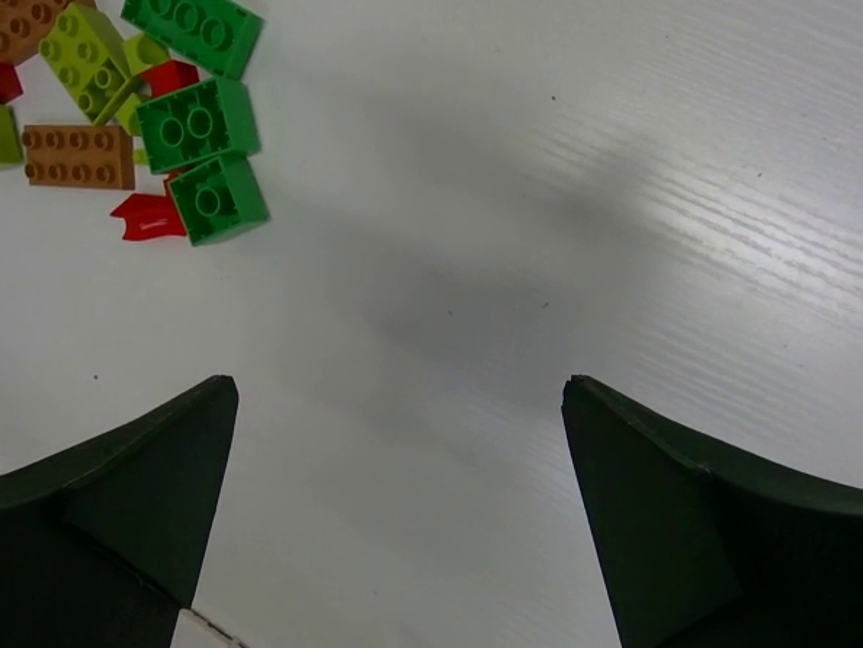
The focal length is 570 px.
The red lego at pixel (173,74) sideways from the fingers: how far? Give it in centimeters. Left by 10.1 cm.
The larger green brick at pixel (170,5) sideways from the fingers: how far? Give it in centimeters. Left by 10.1 cm.
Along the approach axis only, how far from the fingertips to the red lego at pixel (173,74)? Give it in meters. 0.166 m.
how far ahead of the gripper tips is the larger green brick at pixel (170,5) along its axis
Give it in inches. 7.3 in.
